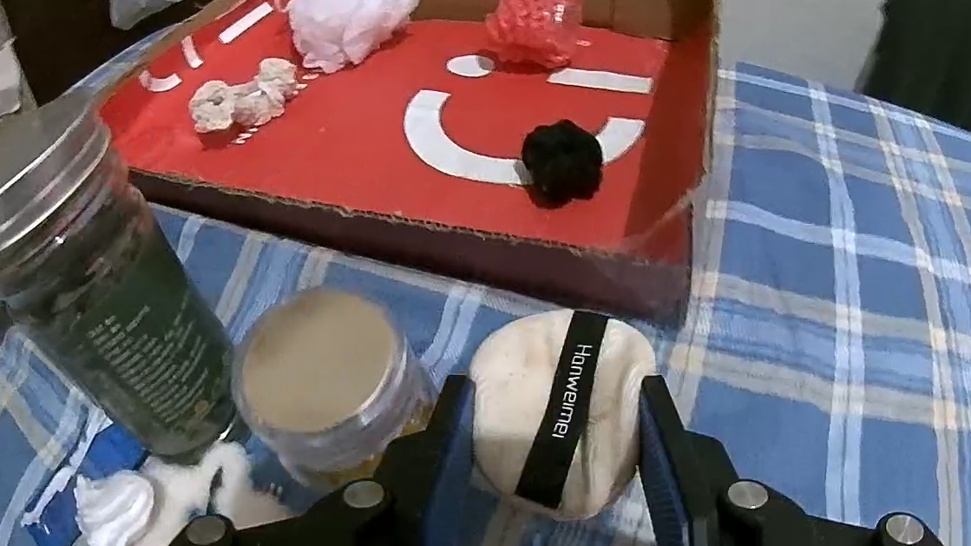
To shift a digital zoom from framing the cream powder puff at (608, 397) to framing the short jar at (326, 389), which horizontal direction must the view pan in the image, right or left?
A) right
B) left
B

In the camera's view, should the gripper head right or left to get from the black pompom at (562, 163) to the short jar at (326, 389)?
A) right
B) left
B

Suppose the red knitted ball at (539, 20) was accidentally set down in the cream scrunchie at (244, 102)'s spot. To return it, should it go right or left in this view?
A) left
B) right
B

Which way must the camera pan, right or left, for the cream scrunchie at (244, 102) to arrive at the middle of the frame?
A) right
B) left
B

If your eyes travel up the frame, which of the red knitted ball at (539, 20) or the cream powder puff at (608, 397) is the final one they meet?
A) the cream powder puff
B) the red knitted ball
B

Switching sharp focus from the cream powder puff at (608, 397) to the black pompom at (562, 163), should the focus distance move nearer or farther?
A) nearer
B) farther
B

